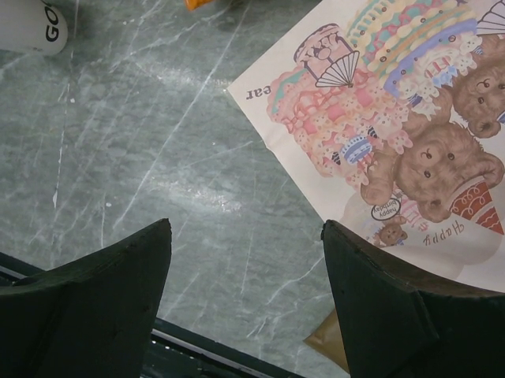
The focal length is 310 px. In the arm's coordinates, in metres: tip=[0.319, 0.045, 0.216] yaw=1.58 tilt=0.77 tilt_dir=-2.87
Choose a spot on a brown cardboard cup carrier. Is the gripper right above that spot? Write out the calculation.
Brown cardboard cup carrier: pixel (327, 342)
Going straight down, the gripper lands at: (300, 178)
Error right in the image: about 0.036 m
Error up in the image: about -0.177 m
Image right, in the arm's axes = (cos(yaw), sin(yaw)) = (cos(1.58), sin(1.58)) = (-0.009, 1.000)
Image up, in the arm's axes = (-sin(yaw), cos(yaw)) = (-1.000, -0.009)
Move = error right * image right + error up * image up = 0.036 * (-0.009, 1.000) + (-0.177) * (-1.000, -0.009) = (0.177, 0.038) m
Goal = tip + move = (0.319, 0.045) + (0.177, 0.038) = (0.496, 0.083) m
Distance to move = sqrt(0.177^2 + 0.038^2) = 0.181 m
Lined up (within 0.02 m)? 0.181 >= 0.02, so no
